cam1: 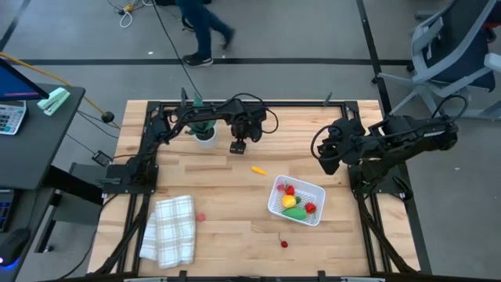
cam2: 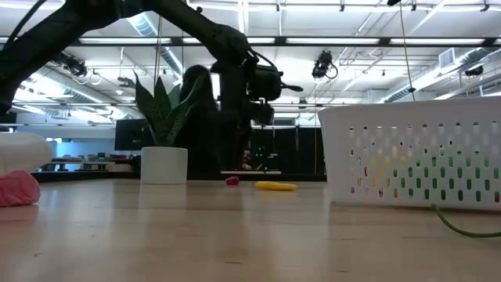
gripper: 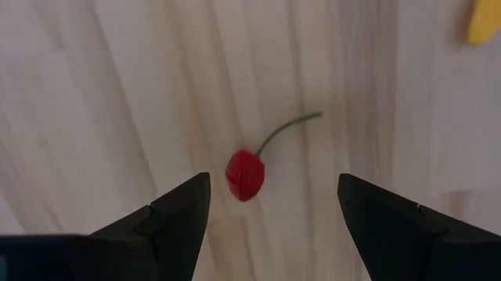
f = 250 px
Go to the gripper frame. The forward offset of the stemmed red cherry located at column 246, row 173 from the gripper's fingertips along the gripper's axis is 2 cm.
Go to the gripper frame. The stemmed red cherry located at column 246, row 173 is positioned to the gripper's left.
